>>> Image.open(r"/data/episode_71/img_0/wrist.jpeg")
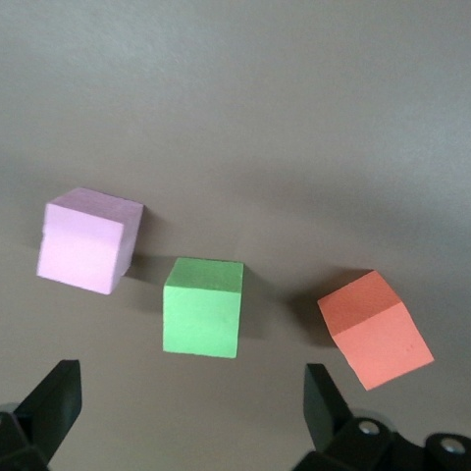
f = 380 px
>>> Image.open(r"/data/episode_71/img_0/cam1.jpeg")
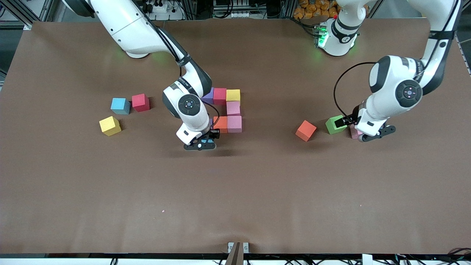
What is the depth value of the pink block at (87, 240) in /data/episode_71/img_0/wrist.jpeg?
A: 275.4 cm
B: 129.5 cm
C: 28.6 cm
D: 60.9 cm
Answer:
C
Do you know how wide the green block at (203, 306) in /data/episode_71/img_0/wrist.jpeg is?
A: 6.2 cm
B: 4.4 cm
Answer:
A
